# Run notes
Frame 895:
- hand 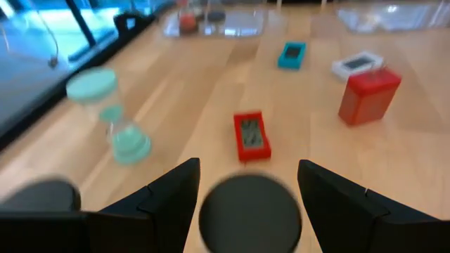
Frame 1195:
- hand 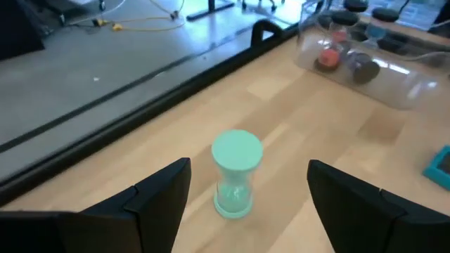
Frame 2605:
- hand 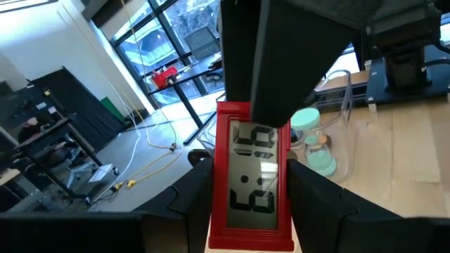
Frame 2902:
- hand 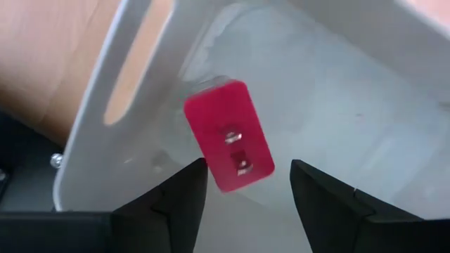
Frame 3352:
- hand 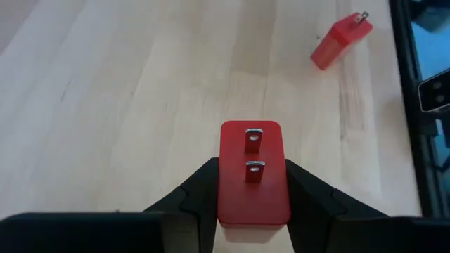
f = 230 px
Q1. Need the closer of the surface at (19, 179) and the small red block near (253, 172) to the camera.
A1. the small red block near (253, 172)

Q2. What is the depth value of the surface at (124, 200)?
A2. 8.0 in

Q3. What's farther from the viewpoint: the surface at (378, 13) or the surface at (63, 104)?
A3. the surface at (378, 13)

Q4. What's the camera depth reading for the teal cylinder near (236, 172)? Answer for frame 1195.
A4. 7.2 in

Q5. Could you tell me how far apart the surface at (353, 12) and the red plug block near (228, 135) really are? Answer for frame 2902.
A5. 4.3 in

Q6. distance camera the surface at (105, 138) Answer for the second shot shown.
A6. 12.2 in

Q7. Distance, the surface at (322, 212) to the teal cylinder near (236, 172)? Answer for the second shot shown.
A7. 3.8 in

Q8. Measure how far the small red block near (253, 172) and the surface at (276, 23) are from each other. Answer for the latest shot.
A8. 11.2 in

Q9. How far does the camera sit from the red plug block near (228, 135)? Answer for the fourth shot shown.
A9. 3.9 in

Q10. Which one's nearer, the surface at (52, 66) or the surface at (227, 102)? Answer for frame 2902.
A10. the surface at (227, 102)

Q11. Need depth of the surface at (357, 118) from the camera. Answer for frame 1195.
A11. 14.3 in

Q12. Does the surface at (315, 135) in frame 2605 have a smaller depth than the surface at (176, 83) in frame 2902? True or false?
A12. false

